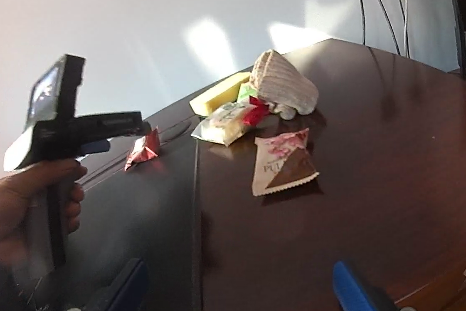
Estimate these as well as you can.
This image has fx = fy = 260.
Which way, left or right in the camera view, would the red snack packet at x=146, y=147 need to slide to close the horizontal gap with the yellow sponge? Right
To centre the red snack packet at x=146, y=147 in the photo, should the red snack packet at x=146, y=147 be slid right or left, as seen from the camera? Right
If the yellow sponge and the tan snack packet at x=284, y=165 were towed in a line straight toward the camera, would the yellow sponge be in front? No
Suppose you list the objects from nearest to farthest relative to the camera. Is the yellow sponge listed later than the tan snack packet at x=284, y=165? Yes
